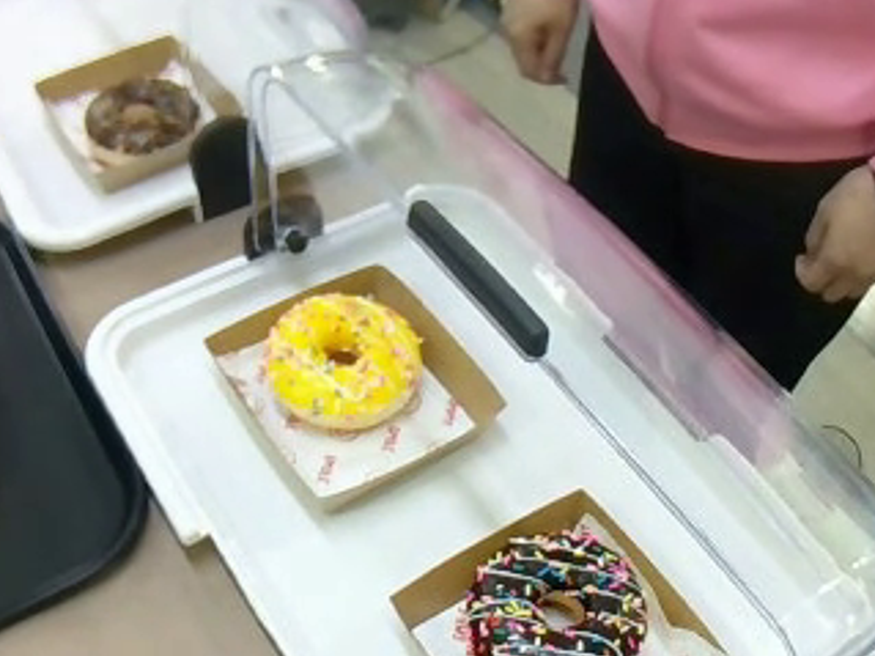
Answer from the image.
With y measured downward from the top of the image, whose center has the higher y number, the yellow donut at (341, 352) or the brown donut at (144, 116)?
The yellow donut
Someone sees this photo directly on a screen. Which half, right or left, should they look at to find the brown donut at (144, 116)?
Left
Looking from the camera, where would a wedge on the yellow donut at (341, 352) stop it from drifting sideways into the brown donut at (144, 116), right or left?
Left
